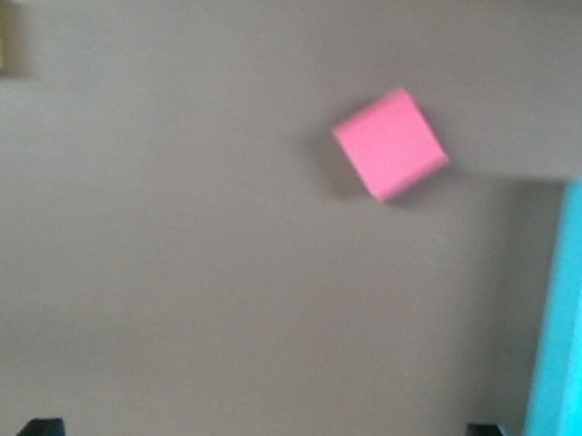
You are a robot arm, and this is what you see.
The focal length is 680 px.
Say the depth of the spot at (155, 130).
22.2 in

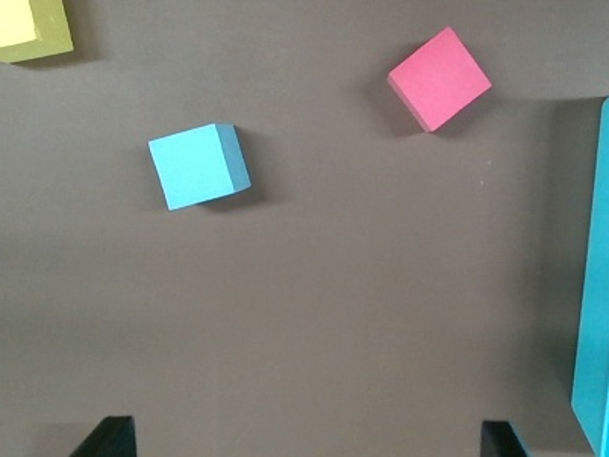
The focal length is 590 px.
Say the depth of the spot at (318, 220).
21.7 in

